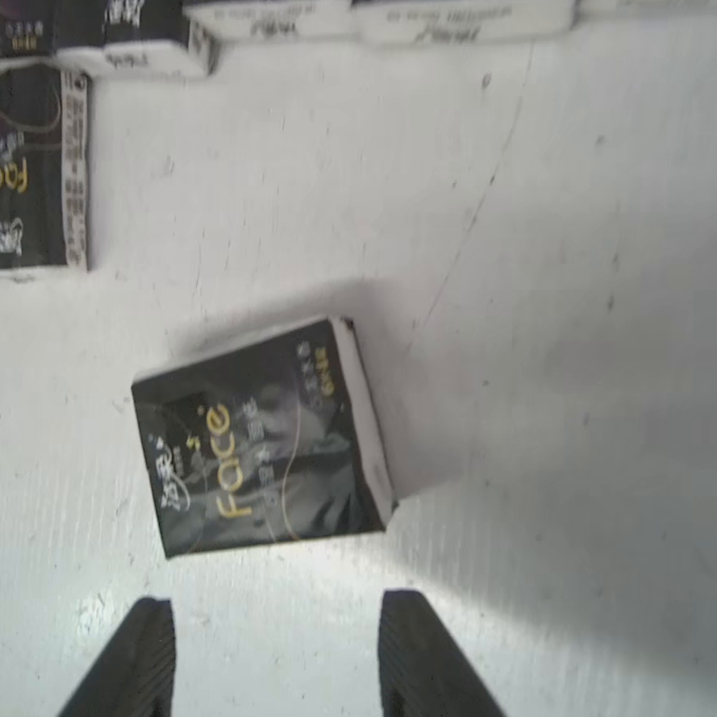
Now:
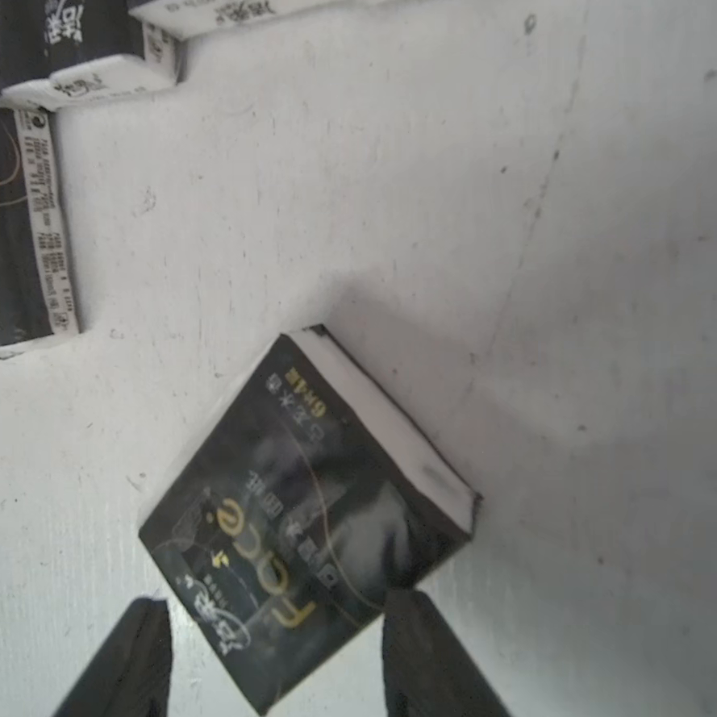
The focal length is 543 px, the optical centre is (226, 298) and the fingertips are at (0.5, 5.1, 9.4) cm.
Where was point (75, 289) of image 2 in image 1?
[89, 233]
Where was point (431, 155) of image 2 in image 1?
[402, 165]
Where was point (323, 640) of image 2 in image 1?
[245, 535]
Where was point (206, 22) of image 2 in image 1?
[242, 31]
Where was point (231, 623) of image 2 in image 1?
[179, 489]
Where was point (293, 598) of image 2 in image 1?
[237, 499]
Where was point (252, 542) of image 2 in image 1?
[227, 446]
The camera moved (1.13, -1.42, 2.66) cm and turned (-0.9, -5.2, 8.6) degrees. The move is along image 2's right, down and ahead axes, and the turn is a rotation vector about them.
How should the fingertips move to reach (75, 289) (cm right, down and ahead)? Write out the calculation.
Same point in image 1: (89, 233)
Lens distortion: small
Without the rotation = (89, 233) rotated by (0.9, 5.2, -8.6) degrees = (131, 243)
Parallax in x = 131 - 75 = 56 px
Pixels from centre = 131 - 226 = -95 px
Depth = (focal length * move right - pixels from centre * move ahead) / parallax = (543 * 1.13 - (-95) * 2.66) / 56 = (613.59 - (-252.7)) / 56 = 866.29 / 56 = 15.5 cm
Right of the camera = (x - centre x) * depth / focal length = (75 - 226) * 15.5 / 543 = -4.3 cm
Down from the camera = (y - centre y) * depth / focal length = (289 - 298) * 15.5 / 543 = -0.3 cm
From the fingertips = (right, down, depth) - fingertips = (-4.3, -0.3, 15.5) - (0.5, 5.1, 9.4) = (-4.8, -5.4, 6.1) cm
If I closed now, would that point be between the fingertips? no
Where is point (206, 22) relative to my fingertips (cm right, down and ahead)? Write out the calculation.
Same point in image 1: (242, 31)
Lens distortion: small
Without the rotation = (242, 31) rotated by (0.9, 5.2, -8.6) degrees = (250, 16)
Parallax in x = 250 - 206 = 44 px
Pixels from centre = 250 - 226 = 24 px
Depth = (focal length * move right - pixels from centre * move ahead) / parallax = (543 * 1.13 - 24 * 2.66) / 44 = (613.59 - 63.84) / 44 = 549.75 / 44 = 12.5 cm
Right of the camera ≈ -0.5 cm
Down from the camera ≈ -5.9 cm
From the fingertips = (right, down, depth) - fingertips = (-0.5, -5.9, 12.5) - (0.5, 5.1, 9.4) = (-1.0, -11.0, 3.1) cm
If I closed now, would that point be between the fingertips? no
